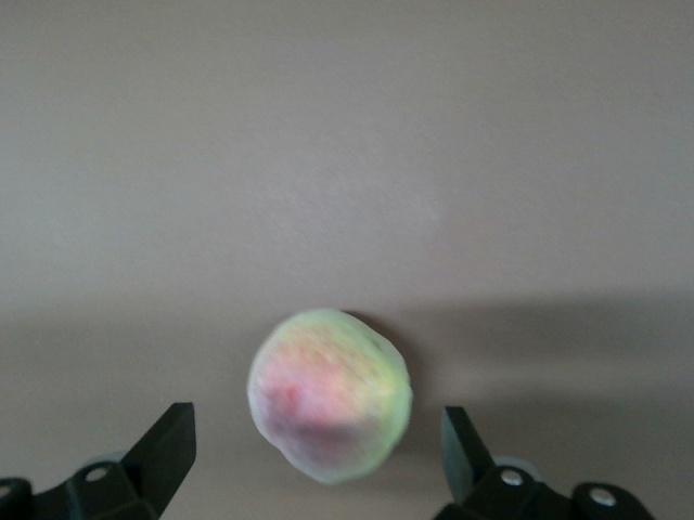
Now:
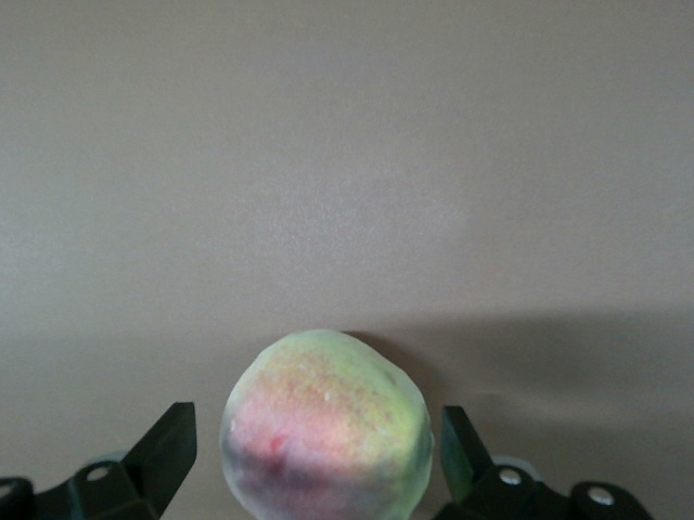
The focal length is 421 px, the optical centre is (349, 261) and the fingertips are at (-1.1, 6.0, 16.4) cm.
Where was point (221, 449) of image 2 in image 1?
[251, 398]
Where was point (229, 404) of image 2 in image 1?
[255, 365]
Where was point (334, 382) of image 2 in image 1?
[334, 348]
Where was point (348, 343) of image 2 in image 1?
[345, 319]
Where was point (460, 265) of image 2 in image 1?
[437, 257]
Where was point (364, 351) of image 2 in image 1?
[357, 325]
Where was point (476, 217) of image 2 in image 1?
[450, 217]
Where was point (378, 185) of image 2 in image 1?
[369, 192]
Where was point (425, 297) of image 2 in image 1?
[409, 283]
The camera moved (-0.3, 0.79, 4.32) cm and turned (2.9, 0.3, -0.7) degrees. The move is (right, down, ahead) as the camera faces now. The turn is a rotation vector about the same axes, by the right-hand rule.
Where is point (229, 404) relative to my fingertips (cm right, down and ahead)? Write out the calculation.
Same point in image 1: (255, 365)
Lens distortion: small
With the camera's turn undone = (255, 365) rotated by (-2.9, -0.3, 0.7) degrees = (250, 387)
Disparity in x = 250 - 229 = 21 px
Pixels from centre = 250 - 349 = -99 px
Depth = (focal length · move right - pixels from centre · move ahead) / disparity = (421 · (-0.3) - (-99) · 4.32) / 21 = (-126.3 - (-427.68)) / 21 = 301.38 / 21 = 14.4 cm
Right of the camera = (x - centre x) · depth / focal length = (229 - 349) · 14.4 / 421 = -4.1 cm
Down from the camera = (y - centre y) · depth / focal length = (404 - 261) · 14.4 / 421 = 4.9 cm
Offset = (right, down, depth) - fingertips = (-4.1, 4.9, 14.4) - (-1.1, 6.0, 16.4) = (-3.0, -1.1, -2.0) cm
If I closed now, would that point be between the fingertips? maybe
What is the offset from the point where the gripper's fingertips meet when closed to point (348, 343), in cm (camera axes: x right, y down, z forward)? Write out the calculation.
Same point in image 1: (345, 319)
Lens distortion: small
With the camera's turn undone = (345, 319) rotated by (-2.9, -0.3, 0.7) degrees = (342, 341)
Disparity in x = 342 - 348 = -6 px, too small to triangulate
Estimated depth ≈ 14.7 cm
Right of the camera = (x - centre x) · depth / focal length = (348 - 349) · 14.7 / 421 = 0.0 cm
Down from the camera = (y - centre y) · depth / focal length = (343 - 261) · 14.7 / 421 = 2.9 cm
Offset = (right, down, depth) - fingertips = (0.0, 2.9, 14.7) - (-1.1, 6.0, 16.4) = (1.1, -3.1, -1.7) cm
If I closed now, would that point be between the fingertips? no
